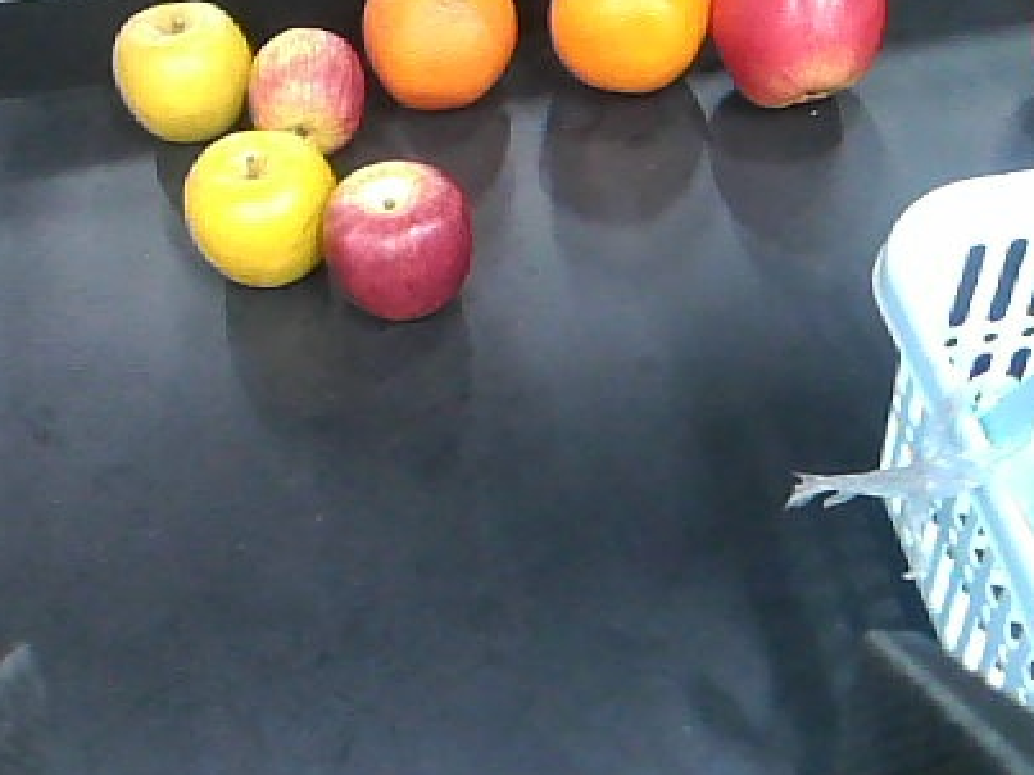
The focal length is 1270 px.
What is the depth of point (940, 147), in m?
0.704
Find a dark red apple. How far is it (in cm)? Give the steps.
Location: (393, 216)
Edges: (397, 160), (397, 319)
Span in the image = 319 − 160 = 159 px
Actual span ≈ 7.8 cm
Depth = focal length × actual span ÷ span in the image = 1270 × 7.8 ÷ 159 = 62.3 cm
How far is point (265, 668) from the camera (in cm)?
53.3
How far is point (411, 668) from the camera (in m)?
0.528
